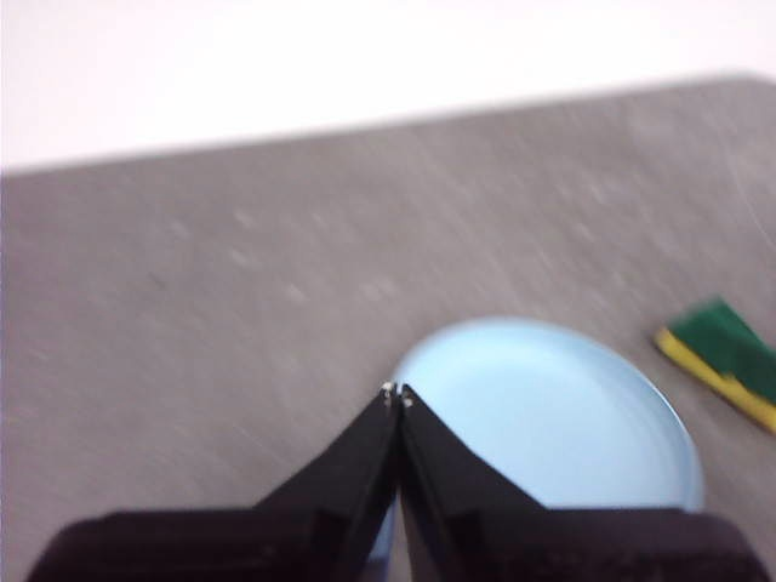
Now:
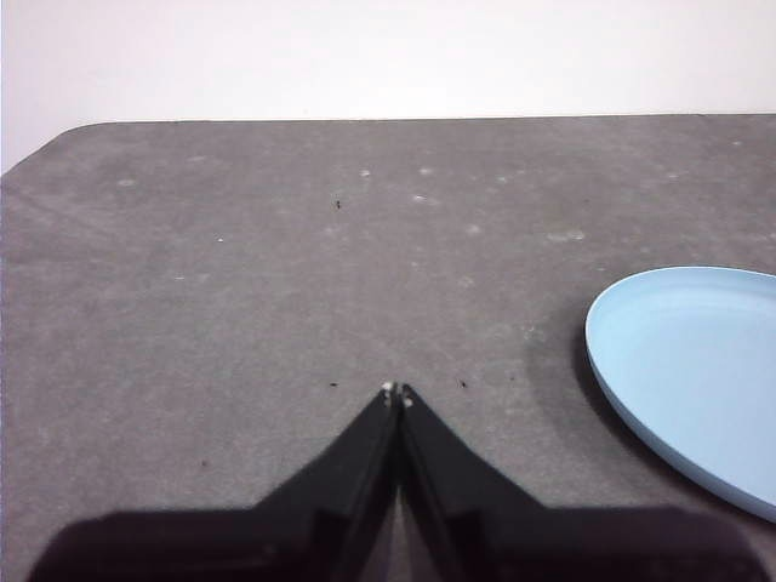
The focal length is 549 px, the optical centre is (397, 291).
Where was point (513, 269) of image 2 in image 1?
[334, 338]
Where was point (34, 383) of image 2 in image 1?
out of view
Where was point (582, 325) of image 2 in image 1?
hidden
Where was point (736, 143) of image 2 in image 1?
[522, 144]
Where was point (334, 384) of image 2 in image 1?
hidden
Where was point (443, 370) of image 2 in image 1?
[277, 474]
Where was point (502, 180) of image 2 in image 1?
[320, 223]
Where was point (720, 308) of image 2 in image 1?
[499, 354]
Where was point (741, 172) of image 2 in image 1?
[525, 181]
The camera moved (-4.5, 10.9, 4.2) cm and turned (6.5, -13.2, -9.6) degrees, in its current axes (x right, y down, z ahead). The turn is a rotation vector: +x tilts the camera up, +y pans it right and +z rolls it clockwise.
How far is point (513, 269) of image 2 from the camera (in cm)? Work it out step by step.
In image 1: (334, 338)
Lens distortion: small
Corrected for the turn = (334, 338) rotated by (-6.5, 13.2, 9.6) degrees = (448, 401)
Shift in y = 401 - 269 = 132 px
Pixels from centre = 401 - 291 = 110 px
Depth = (focal length * move down - pixels from centre * move ahead) / shift = (549 * 10.9 - 110 * 4.2) / 132 = (5984.1 - 462) / 132 = 5522.1 / 132 = 41.8 cm
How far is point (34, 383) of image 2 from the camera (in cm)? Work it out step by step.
In image 1: out of view, so can't triangulate
Depth by eye ≈ 30.4 cm
